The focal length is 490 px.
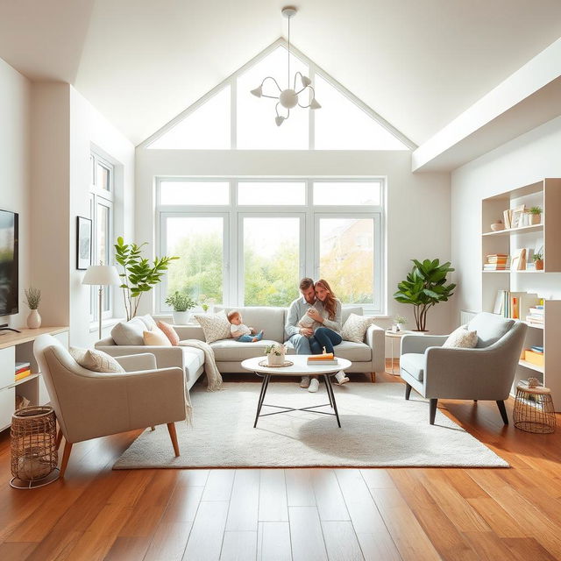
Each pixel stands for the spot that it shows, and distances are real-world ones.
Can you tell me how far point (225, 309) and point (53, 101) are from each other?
9.25ft

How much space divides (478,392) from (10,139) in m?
4.31

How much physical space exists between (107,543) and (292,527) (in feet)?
2.63

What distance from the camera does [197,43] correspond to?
5133mm

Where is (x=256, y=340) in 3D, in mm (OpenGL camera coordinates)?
(-270, -672, -5531)

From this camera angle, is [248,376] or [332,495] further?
[248,376]

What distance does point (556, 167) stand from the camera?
4.28m

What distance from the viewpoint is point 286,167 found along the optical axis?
6570 millimetres

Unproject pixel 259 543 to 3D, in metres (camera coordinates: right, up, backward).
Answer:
(-0.09, -1.12, -2.10)

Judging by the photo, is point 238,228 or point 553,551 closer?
point 553,551

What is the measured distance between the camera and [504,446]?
3338 mm

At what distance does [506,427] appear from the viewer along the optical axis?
3.76 m

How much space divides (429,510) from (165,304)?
196 inches

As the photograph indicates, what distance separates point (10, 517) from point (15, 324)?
2.23m

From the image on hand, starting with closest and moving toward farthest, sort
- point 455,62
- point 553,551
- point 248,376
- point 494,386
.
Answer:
point 553,551, point 494,386, point 455,62, point 248,376

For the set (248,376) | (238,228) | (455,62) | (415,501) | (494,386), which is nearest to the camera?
(415,501)

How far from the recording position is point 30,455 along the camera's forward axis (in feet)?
9.11

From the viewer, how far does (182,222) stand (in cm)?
678

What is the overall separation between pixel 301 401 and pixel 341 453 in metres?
1.31

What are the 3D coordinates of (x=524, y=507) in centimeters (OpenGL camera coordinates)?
(120, -112, -244)

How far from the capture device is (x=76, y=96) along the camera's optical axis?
15.5 feet

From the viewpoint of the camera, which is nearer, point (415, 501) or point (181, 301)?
point (415, 501)

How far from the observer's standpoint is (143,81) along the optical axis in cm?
518
